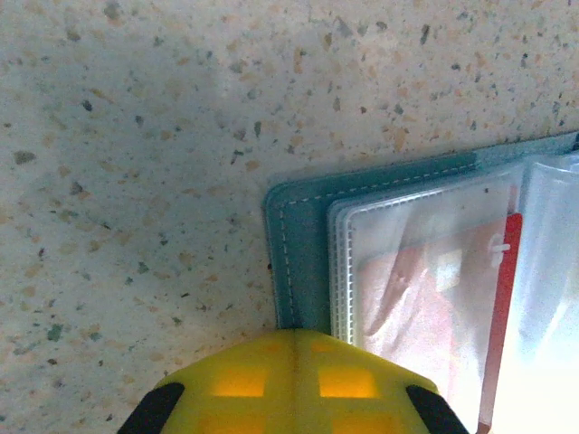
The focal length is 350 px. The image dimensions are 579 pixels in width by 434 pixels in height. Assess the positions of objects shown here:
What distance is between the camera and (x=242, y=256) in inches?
3.18

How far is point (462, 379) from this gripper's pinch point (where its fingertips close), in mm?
58

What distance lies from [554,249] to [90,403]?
142 millimetres

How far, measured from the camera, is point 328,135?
80 mm

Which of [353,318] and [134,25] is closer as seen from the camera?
[134,25]

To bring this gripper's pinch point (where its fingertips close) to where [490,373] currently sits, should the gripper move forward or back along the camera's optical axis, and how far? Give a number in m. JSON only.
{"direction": "forward", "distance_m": 0.024}

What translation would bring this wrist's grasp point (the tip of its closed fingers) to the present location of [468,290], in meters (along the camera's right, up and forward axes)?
(0.049, 0.013, 0.005)

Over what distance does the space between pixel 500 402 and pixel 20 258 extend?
15.6 centimetres

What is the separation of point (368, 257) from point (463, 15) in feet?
0.205

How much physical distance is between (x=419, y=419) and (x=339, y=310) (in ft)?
0.105

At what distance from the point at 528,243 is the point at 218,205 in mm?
100

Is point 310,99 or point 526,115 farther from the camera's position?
point 526,115

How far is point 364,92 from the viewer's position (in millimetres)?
80

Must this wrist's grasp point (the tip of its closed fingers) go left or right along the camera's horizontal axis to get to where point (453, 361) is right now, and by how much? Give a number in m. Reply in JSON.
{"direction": "right", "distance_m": 0.048}

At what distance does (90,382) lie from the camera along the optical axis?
3.00 inches

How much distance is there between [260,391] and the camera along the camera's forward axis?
0.223ft

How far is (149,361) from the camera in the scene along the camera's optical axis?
0.080 meters

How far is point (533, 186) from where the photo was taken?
106mm

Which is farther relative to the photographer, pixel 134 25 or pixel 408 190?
pixel 408 190

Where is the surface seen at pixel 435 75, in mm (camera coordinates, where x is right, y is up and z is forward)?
(36, 35, 86)

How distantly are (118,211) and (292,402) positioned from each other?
0.047m

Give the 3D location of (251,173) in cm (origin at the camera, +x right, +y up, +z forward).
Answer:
(-0.8, 0.9, 7.6)

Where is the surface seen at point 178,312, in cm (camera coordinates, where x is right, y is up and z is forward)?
(-2.5, -2.2, 7.9)

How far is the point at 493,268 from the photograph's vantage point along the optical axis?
3.96 inches

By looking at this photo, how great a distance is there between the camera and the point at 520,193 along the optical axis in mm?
103
